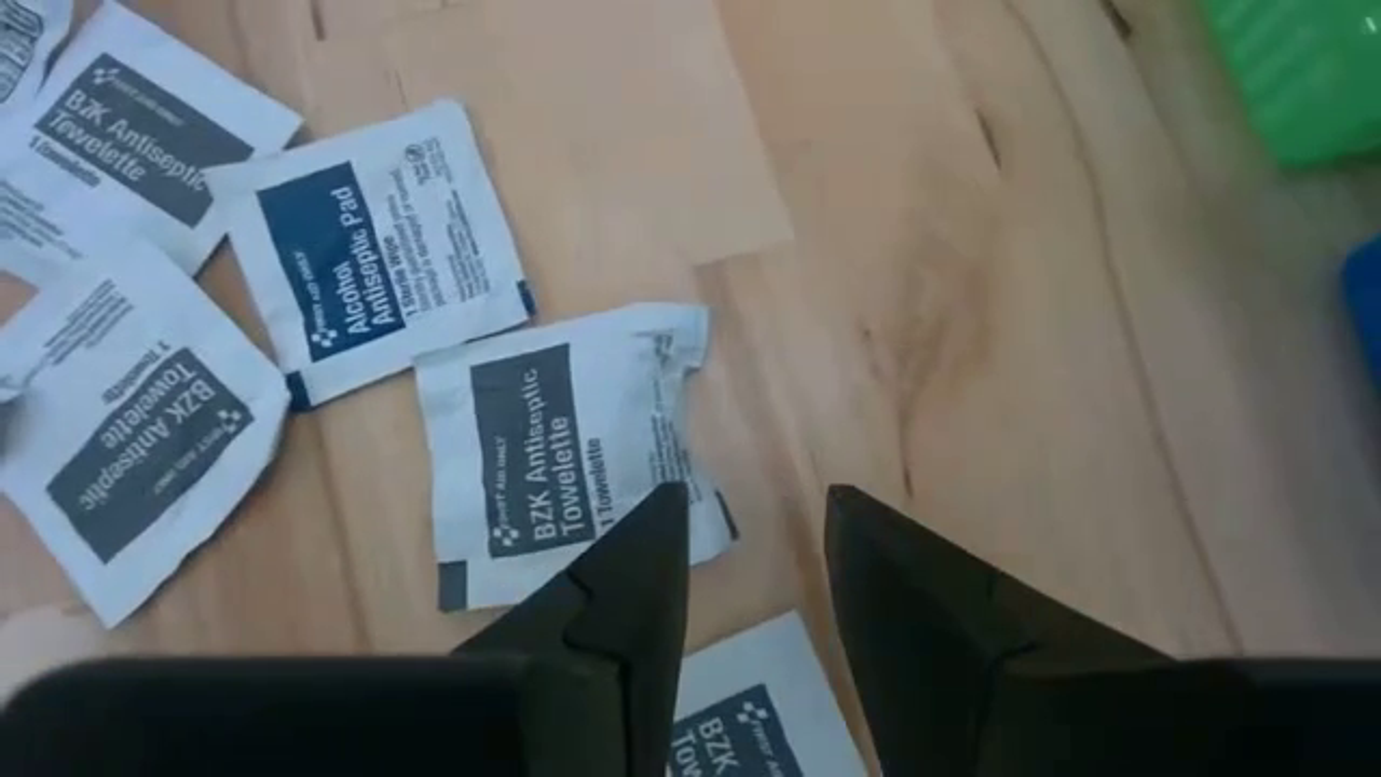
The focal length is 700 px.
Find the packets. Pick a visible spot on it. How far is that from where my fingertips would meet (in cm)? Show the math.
Where the fingertips would meet: at (760, 510), depth: about 10.9 cm
Packets: at (566, 452), depth: about 12.9 cm
Ahead = object depth - fingertip depth = 12.9 - 10.9 = 2.0 cm
Right of the fingertips: about -3.4 cm
Down from the fingertips: about -0.7 cm
Total distance = sqrt(ahead^2 + right^2 + down^2) = sqrt(2.0^2 + (-3.4)^2 + (-0.7)^2) = 4.0 cm
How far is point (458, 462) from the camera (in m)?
0.129
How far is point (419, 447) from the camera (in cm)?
13.0
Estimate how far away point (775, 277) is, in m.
0.136
